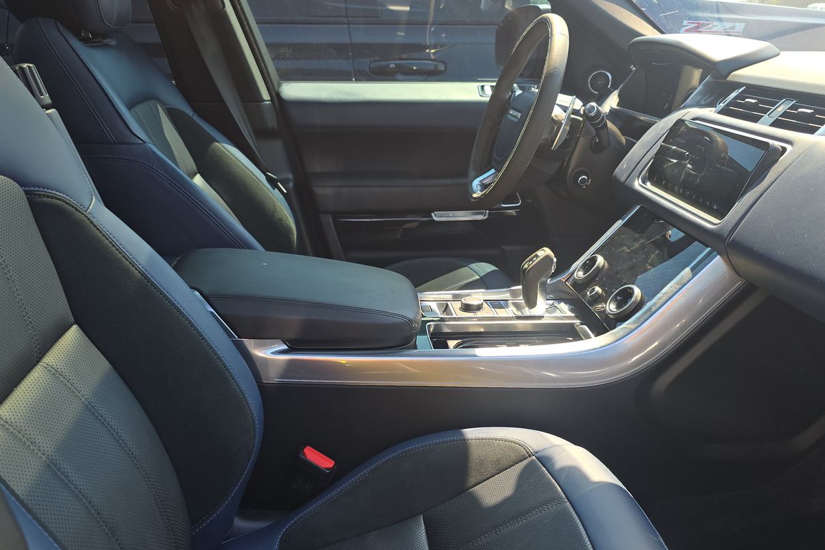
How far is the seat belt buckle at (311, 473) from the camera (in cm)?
104.9
